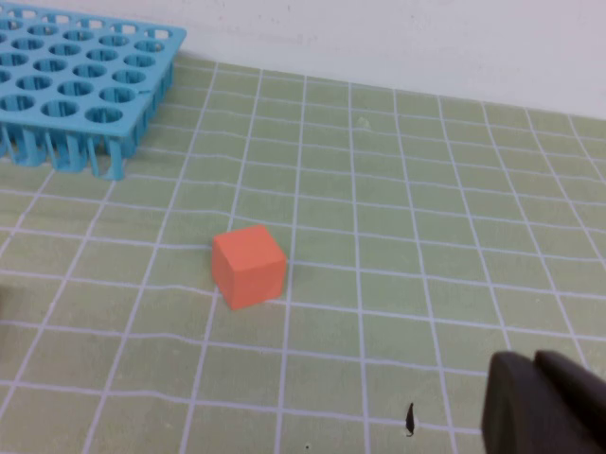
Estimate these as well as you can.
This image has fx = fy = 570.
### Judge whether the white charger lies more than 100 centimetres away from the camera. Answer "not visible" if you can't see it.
not visible

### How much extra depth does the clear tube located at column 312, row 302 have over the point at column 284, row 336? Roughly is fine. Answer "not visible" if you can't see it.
not visible

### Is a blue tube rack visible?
yep

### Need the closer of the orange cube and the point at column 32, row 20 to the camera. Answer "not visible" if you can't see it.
the orange cube

